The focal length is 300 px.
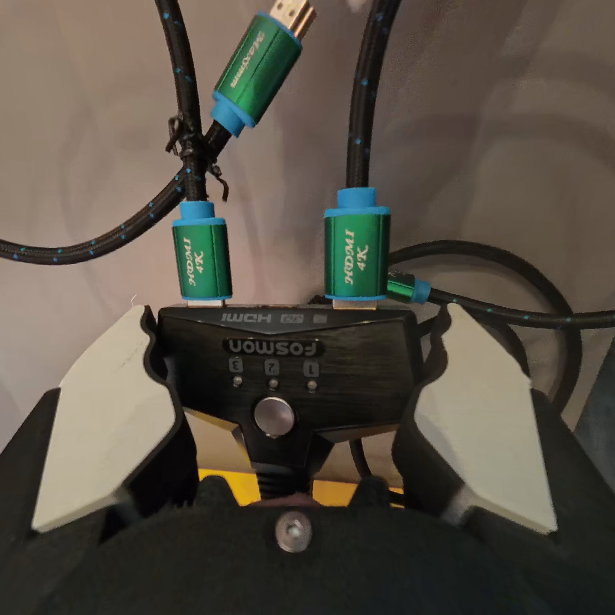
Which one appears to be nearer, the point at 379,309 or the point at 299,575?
the point at 299,575

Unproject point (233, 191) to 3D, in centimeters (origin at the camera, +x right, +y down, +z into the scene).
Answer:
(-4.3, -6.7, 17.6)

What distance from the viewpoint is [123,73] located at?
0.518 feet

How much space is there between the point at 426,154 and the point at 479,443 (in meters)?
0.141

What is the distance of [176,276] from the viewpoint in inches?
7.96

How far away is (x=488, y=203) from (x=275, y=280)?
12.4cm

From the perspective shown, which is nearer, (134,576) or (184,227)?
(134,576)

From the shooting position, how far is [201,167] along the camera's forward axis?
0.329ft

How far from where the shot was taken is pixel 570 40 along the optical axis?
135mm

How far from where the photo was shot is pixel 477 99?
0.480 ft

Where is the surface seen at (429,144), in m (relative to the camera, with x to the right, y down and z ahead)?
(0.059, -0.080, 0.156)

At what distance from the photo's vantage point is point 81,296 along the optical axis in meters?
0.218

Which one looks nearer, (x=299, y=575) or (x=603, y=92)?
(x=299, y=575)

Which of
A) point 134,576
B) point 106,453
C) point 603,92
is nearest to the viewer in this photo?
point 134,576

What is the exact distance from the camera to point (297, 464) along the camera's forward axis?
107mm

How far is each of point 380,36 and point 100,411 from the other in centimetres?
12.1

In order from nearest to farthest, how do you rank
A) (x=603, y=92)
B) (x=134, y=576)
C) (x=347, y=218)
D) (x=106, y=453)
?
(x=134, y=576) < (x=106, y=453) < (x=347, y=218) < (x=603, y=92)

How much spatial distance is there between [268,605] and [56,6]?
247 millimetres

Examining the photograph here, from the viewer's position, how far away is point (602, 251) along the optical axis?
0.545ft

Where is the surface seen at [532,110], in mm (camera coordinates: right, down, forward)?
(102, -89, 146)

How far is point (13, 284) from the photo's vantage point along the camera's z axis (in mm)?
221

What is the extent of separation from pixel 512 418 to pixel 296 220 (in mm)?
142

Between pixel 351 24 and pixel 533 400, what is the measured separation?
166mm
